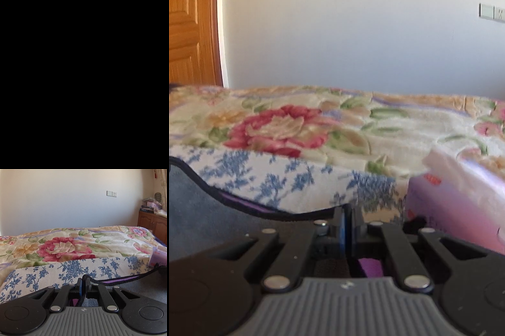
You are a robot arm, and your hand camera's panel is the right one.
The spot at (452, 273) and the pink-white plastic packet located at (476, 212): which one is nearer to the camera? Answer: The spot at (452, 273).
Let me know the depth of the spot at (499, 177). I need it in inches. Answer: 12.6 in.
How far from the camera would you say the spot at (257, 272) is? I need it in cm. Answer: 6.6 cm.
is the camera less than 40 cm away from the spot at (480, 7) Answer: No.
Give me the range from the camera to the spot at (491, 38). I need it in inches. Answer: 39.3 in.
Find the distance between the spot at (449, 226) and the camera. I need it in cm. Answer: 17.3 cm.
